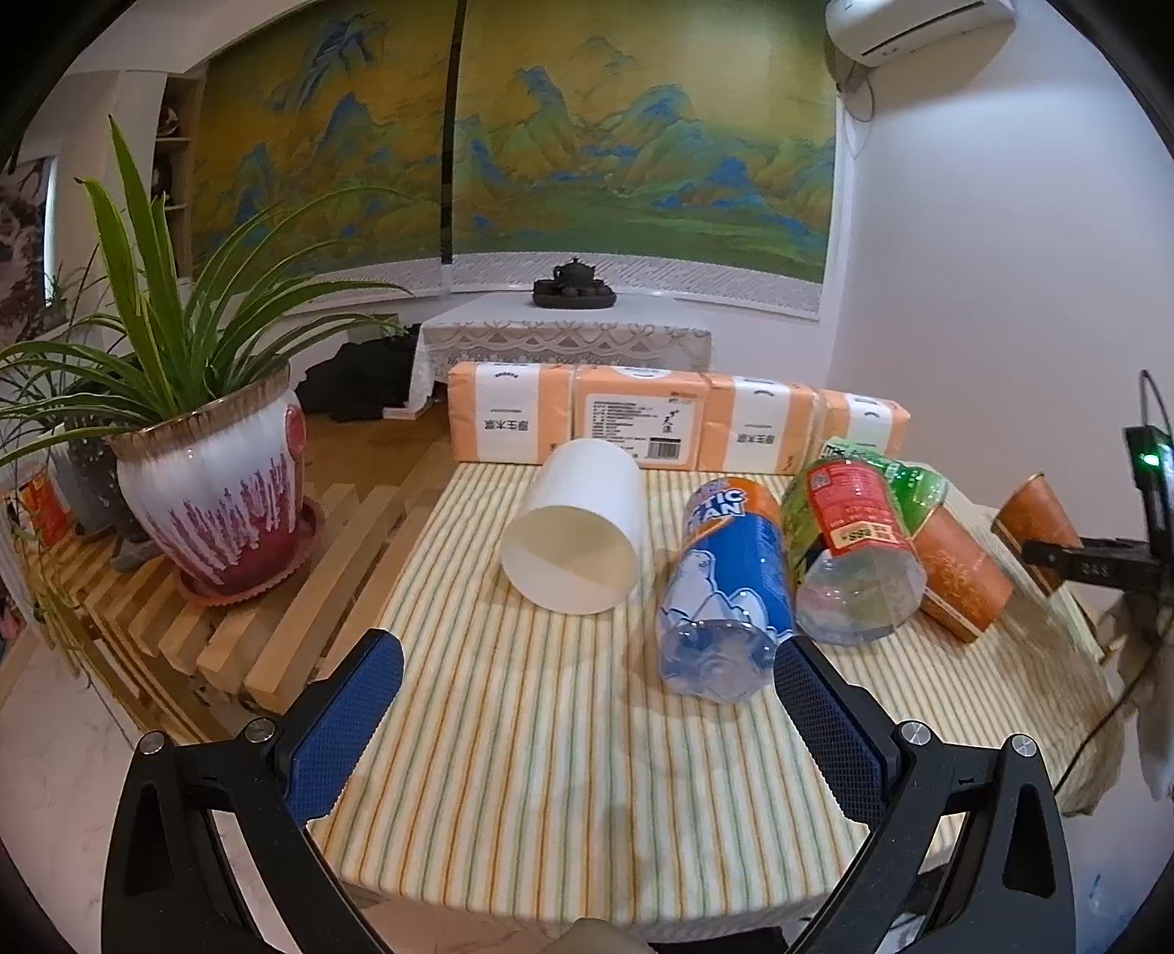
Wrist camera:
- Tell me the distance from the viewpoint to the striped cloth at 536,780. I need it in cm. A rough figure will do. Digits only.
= 17
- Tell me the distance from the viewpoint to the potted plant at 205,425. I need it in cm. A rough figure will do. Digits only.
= 19
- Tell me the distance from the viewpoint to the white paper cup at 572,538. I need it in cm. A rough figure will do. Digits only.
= 23
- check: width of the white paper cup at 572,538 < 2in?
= No
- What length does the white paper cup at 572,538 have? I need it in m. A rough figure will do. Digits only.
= 0.11
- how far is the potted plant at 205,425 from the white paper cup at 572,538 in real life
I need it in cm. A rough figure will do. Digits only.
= 23
